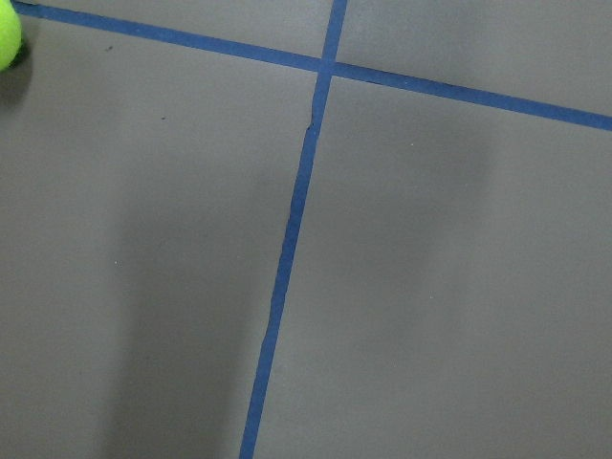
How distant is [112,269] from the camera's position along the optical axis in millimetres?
326

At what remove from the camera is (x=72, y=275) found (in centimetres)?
32.6

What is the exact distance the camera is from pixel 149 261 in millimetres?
325

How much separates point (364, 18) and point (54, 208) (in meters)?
0.266

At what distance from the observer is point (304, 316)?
1.061 feet

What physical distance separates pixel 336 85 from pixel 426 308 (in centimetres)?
17.5

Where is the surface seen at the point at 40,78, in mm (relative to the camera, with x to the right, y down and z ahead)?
(-196, -110, 325)

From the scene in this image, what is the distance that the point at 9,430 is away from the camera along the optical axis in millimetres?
329

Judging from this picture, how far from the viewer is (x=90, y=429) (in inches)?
12.89

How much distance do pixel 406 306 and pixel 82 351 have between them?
24.1 centimetres

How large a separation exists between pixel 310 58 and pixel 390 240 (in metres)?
0.144

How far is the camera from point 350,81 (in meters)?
0.321

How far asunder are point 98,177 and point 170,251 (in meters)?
0.077

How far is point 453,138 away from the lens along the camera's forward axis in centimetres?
32.0

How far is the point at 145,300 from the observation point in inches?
12.82

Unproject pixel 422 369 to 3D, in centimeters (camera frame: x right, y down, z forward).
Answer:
(8.4, 10.3, 32.2)

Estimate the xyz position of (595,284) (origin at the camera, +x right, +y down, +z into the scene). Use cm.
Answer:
(20.8, 4.1, 31.9)

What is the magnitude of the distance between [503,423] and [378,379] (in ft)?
0.317
